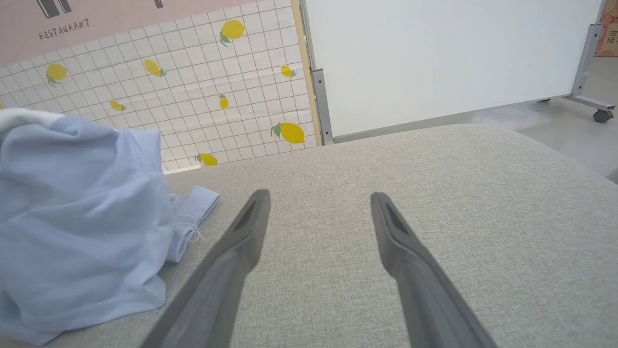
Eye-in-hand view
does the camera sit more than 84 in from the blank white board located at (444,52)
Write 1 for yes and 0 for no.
0
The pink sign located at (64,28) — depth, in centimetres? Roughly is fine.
The pink sign located at (64,28) sits about 72 cm away.
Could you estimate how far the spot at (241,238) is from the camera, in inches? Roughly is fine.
I'd estimate 3 in.
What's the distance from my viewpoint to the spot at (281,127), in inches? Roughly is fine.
About 36 in.
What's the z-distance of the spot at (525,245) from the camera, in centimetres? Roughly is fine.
About 21 cm from the camera.
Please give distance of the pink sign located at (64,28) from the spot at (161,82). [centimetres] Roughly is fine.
Straight line: 30 cm.
